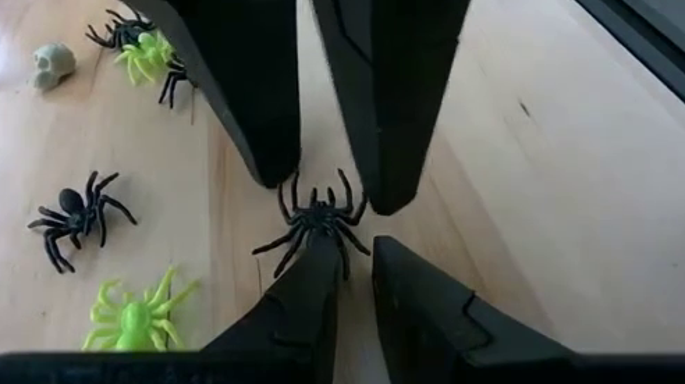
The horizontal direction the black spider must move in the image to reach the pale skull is left.
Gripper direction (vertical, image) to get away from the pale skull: down.
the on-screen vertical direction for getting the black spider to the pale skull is up
